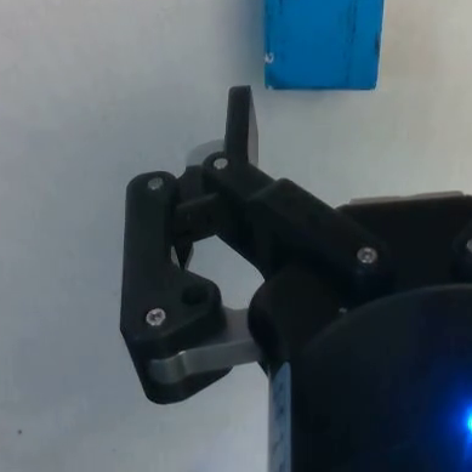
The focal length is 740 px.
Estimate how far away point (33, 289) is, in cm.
44.8
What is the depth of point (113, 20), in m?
0.354
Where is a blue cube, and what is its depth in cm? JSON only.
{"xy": [323, 13], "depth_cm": 30.1}
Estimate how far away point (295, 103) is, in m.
0.379
